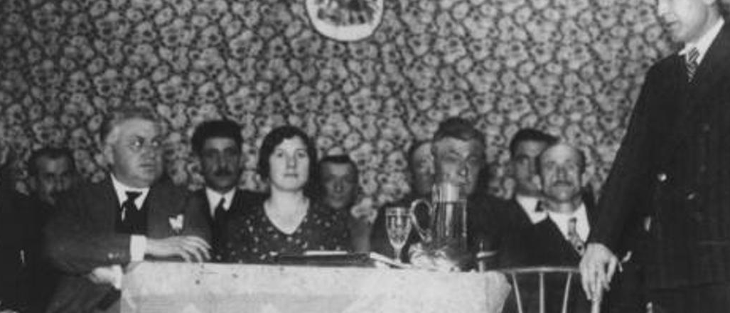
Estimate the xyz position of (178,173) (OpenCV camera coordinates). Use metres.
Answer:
(-0.93, 0.08, 6.82)

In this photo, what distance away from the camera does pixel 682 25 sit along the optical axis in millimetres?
3503

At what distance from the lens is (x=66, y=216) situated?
4.76 m

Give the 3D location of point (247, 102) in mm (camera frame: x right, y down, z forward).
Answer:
(-593, -273, 6882)

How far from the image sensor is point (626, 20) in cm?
694

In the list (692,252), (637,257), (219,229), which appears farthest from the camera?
(219,229)

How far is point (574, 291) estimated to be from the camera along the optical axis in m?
5.22

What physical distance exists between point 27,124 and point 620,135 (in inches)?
117

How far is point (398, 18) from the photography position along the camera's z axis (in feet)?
22.8

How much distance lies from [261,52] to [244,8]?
237 mm

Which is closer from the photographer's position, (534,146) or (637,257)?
(637,257)

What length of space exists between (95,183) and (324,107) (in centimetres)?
218

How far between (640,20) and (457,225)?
355 centimetres

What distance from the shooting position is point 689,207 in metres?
3.45

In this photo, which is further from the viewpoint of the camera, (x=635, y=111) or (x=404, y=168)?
(x=404, y=168)

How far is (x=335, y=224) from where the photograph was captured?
502 centimetres

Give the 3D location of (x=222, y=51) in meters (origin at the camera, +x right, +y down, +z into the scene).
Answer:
(-0.71, -0.53, 6.88)

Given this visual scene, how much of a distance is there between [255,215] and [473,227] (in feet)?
3.25

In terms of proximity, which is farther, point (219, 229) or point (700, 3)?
point (219, 229)

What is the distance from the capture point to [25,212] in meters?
4.81

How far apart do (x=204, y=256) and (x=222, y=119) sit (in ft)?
8.46

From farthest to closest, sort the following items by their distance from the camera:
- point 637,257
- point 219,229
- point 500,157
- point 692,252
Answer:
point 500,157 > point 219,229 > point 637,257 > point 692,252

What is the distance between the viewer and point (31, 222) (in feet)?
15.9
